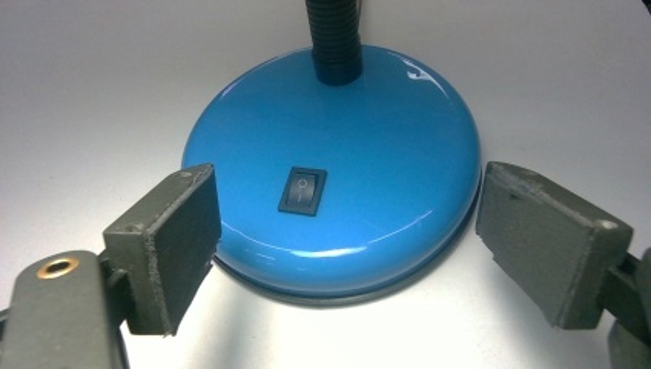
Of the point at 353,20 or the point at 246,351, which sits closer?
the point at 246,351

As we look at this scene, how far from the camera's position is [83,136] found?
0.684 feet

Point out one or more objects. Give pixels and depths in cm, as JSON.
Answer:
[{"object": "black rocker switch", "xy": [303, 189], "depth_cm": 13.5}, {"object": "black gooseneck", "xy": [332, 39], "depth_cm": 15.1}]

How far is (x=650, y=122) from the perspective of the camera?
163 mm

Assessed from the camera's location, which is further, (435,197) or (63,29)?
(63,29)

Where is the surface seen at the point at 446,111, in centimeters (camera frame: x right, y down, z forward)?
(5.5, -3.3, 15.1)

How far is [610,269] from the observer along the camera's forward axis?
0.215 feet

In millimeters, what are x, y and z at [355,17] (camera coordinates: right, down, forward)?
(14, -76, 151)

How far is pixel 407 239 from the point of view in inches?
4.87

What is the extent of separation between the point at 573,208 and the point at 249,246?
0.102m

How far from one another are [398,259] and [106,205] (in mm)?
152

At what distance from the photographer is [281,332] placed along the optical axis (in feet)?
0.424

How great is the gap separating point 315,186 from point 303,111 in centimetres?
4.5

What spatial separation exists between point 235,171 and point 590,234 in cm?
12.3

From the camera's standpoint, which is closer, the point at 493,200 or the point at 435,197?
the point at 493,200

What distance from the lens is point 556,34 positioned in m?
0.209

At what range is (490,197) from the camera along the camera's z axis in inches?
3.62

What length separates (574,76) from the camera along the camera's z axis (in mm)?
187
